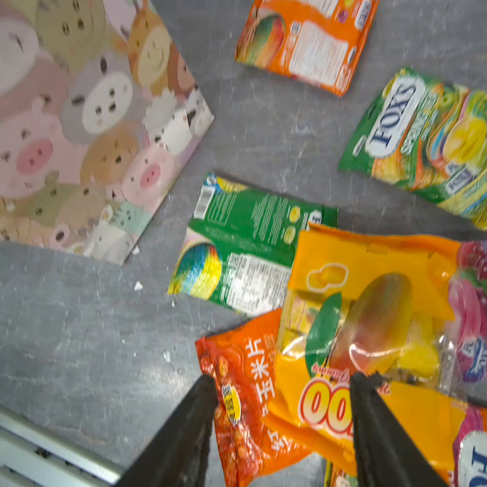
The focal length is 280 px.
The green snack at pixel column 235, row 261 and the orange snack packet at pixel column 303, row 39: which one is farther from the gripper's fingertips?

orange snack packet

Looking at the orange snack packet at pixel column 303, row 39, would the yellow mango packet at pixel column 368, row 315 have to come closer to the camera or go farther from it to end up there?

farther

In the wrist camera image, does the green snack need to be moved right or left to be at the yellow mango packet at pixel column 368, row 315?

right

